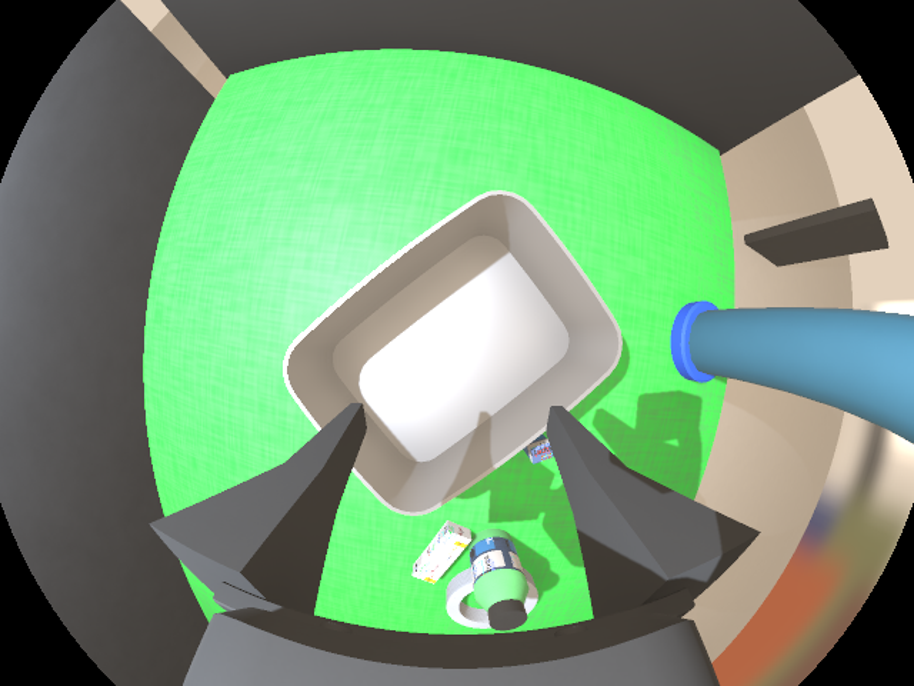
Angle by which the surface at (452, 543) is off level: 0°
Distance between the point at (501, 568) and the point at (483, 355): 187 mm
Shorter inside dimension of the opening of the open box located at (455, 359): 133 mm
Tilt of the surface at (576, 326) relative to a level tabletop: 90°
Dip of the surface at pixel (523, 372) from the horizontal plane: 0°
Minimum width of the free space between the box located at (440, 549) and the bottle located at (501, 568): 8 mm
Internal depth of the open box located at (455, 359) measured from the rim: 83 mm
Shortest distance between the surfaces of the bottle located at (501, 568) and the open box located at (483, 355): 95 mm
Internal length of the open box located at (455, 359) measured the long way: 185 mm
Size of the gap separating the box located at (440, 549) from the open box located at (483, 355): 67 mm
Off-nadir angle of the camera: 3°
